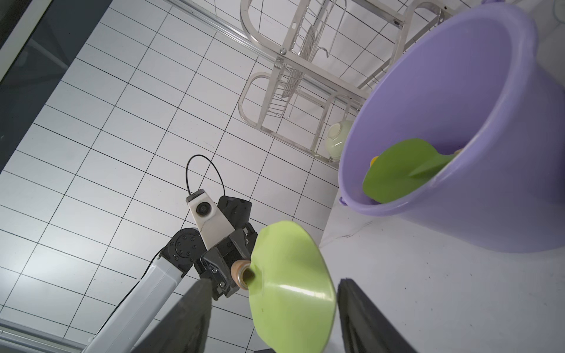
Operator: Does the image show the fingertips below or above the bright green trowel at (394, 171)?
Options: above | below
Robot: below
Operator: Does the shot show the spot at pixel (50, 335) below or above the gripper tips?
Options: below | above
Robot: below
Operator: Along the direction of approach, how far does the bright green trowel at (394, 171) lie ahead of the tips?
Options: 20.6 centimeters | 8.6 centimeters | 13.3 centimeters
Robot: 13.3 centimeters
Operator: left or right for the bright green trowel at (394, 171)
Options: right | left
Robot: right
